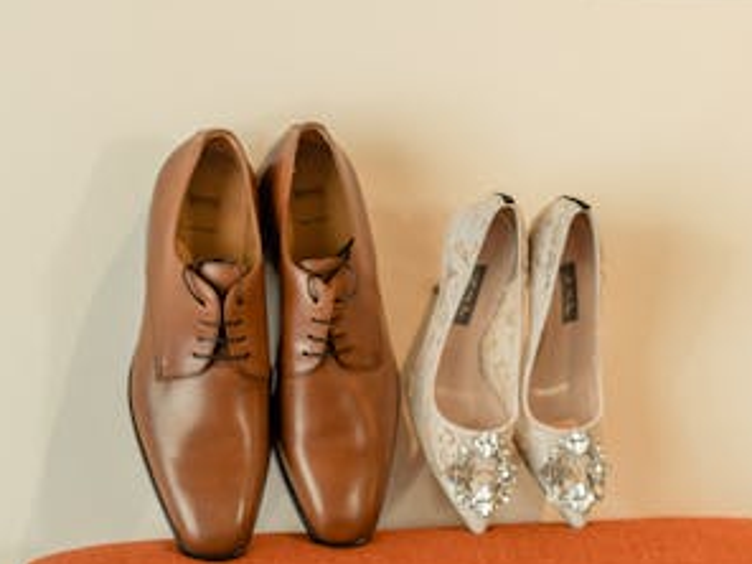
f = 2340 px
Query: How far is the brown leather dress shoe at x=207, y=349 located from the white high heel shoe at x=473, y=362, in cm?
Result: approx. 21 centimeters
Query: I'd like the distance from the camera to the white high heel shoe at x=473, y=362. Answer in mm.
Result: approx. 1627 millimeters
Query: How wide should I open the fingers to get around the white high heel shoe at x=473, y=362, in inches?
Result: approx. 3 inches
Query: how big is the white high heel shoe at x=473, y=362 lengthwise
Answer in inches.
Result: approx. 9 inches
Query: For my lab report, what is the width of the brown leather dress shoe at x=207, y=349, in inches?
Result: approx. 3 inches
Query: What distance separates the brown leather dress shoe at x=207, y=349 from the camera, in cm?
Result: approx. 151 centimeters
